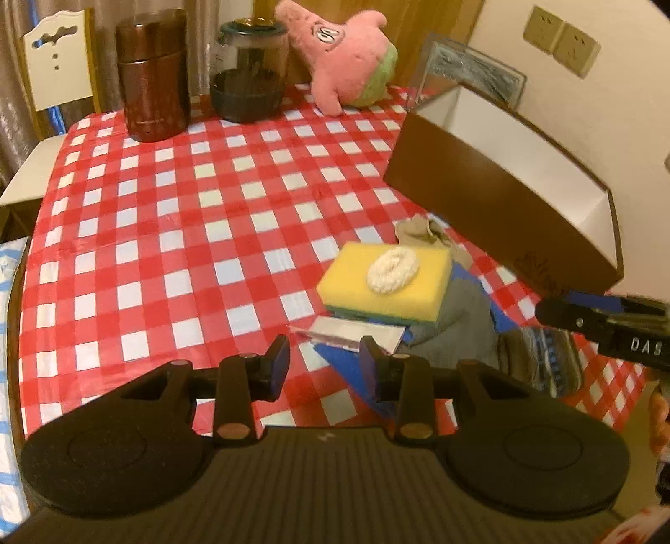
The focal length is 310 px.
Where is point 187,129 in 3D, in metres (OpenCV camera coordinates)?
(-0.218, -0.215, 0.424)

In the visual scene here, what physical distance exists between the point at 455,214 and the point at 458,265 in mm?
93

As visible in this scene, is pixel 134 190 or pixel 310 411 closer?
pixel 310 411

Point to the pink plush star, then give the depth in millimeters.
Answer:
(348, 63), 423 millimeters

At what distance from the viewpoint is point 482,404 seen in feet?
0.217

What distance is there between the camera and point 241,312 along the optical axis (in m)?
0.286

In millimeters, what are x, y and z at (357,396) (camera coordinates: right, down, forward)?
(28, 115, 260)

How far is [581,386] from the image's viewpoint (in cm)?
27.3

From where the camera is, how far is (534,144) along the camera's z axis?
0.426m

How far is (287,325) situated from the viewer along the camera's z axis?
0.942 ft

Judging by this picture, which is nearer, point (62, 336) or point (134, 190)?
point (62, 336)

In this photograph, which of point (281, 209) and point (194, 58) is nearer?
point (281, 209)

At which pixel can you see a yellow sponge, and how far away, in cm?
[349,279], 27.7 cm

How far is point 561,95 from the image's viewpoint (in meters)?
0.397

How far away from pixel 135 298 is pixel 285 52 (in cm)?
39.8

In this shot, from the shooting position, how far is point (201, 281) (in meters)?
0.294

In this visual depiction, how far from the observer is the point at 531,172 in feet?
1.519

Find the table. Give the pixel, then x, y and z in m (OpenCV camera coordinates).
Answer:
(168, 234), at (-0.176, -0.035, 0.316)

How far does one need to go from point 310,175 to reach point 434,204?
0.166 metres

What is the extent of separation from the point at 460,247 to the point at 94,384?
438mm
